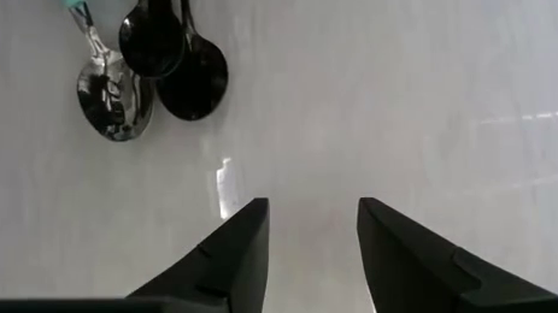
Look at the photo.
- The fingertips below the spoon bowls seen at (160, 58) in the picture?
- Yes.
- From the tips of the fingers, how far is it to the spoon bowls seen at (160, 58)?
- Something like 13.5 cm.
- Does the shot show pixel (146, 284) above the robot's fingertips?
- No.
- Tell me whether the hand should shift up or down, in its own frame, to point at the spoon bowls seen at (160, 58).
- Go up.
